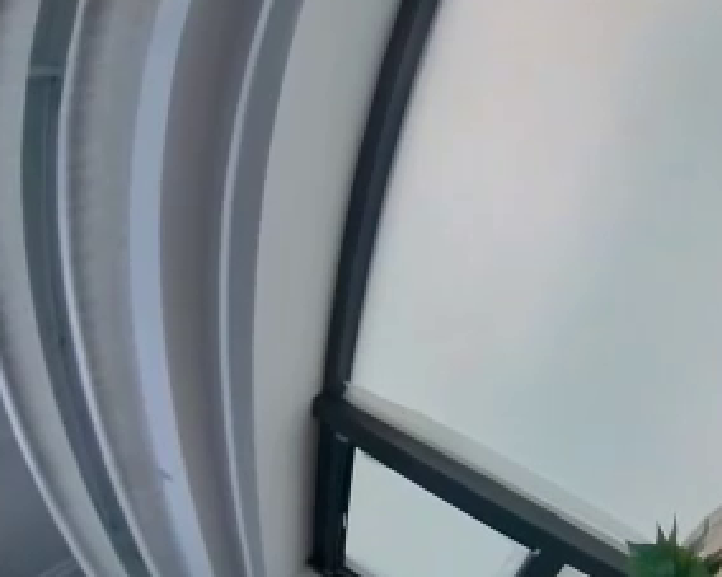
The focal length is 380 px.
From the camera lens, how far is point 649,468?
69.6 cm

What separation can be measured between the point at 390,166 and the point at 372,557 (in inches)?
56.91

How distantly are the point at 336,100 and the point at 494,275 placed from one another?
55.2cm

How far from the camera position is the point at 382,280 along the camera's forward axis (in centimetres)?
114.2

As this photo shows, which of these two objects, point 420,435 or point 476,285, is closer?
point 476,285

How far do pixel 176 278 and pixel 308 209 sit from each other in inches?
15.06

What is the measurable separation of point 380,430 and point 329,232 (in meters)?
0.59

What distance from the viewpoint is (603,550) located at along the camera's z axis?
2.317 ft

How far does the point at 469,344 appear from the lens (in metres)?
0.99

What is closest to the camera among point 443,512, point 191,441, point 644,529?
point 644,529

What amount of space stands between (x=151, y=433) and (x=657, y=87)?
1.47 meters

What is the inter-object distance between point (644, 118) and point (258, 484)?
4.640ft

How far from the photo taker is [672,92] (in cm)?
64.1

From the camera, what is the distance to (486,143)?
0.91 m

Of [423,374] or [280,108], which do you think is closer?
[280,108]

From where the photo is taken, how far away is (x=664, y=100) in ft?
2.14

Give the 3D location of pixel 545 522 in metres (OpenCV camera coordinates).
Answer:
(0.477, 0.608, 0.805)

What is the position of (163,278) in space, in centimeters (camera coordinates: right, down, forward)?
(-49.6, -4.5, 100.5)

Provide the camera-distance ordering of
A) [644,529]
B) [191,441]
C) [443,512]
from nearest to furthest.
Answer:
[644,529] → [443,512] → [191,441]

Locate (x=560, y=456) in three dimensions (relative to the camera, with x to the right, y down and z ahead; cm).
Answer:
(52.1, 42.6, 85.0)

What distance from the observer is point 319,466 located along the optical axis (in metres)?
1.36

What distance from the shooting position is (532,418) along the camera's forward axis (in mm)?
893

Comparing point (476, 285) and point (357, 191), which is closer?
point (476, 285)
